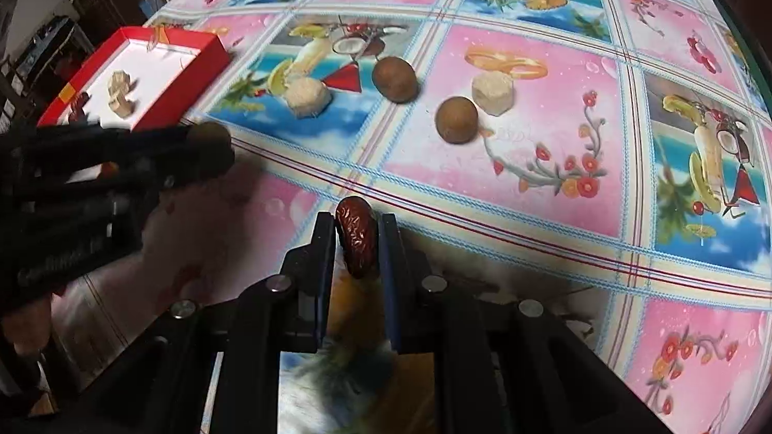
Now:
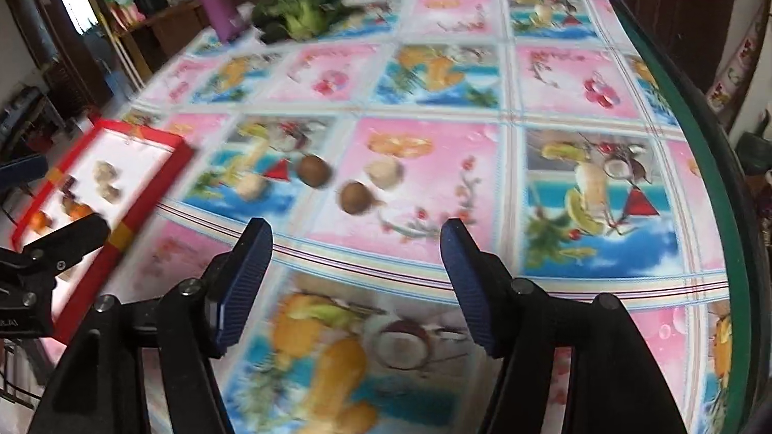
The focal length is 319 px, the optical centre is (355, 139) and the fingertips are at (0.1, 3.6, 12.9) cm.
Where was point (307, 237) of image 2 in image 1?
[386, 170]
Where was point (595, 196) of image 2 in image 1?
[712, 168]
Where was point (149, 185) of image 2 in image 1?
[171, 95]
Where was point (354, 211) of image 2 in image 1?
[454, 137]
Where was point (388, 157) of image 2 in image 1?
[495, 73]
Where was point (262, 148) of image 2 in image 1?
[321, 51]
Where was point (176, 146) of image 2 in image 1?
[207, 49]
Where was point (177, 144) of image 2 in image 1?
[208, 46]
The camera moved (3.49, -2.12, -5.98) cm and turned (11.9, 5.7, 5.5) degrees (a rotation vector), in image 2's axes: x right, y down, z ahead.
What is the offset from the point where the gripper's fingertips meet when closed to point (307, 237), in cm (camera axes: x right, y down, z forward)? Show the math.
In image 1: (386, 170)
Lens distortion: small
With the camera's turn undone = (386, 170) rotated by (-11.9, -5.7, -5.5) degrees = (361, 237)
Disparity in x = 361 − 307 = 54 px
Pixels from centre = 361 − 355 = 6 px
Depth = (focal length × move right − pixels from centre × move ahead) / disparity = (319 × 3.49 − 6 × (-5.98)) / 54 = (1113.31 − (-35.88)) / 54 = 1149.19 / 54 = 21.3 cm
Right of the camera ≈ -3.4 cm
Down from the camera ≈ 6.8 cm
From the fingertips = (right, down, depth) − fingertips = (-3.4, 6.8, 21.3) − (0.1, 3.6, 12.9) = (-3.5, 3.2, 8.4) cm
Is that point where the fingertips would close? no
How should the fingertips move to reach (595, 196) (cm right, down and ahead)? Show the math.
In image 1: (712, 168)
Lens distortion: too large to triangulate
Estimated depth ≈ 16.7 cm
Right of the camera ≈ 16.0 cm
Down from the camera ≈ 3.8 cm
From the fingertips = (right, down, depth) − fingertips = (16.0, 3.8, 16.7) − (0.1, 3.6, 12.9) = (15.9, 0.2, 3.8) cm
Is that point where the fingertips would close? no
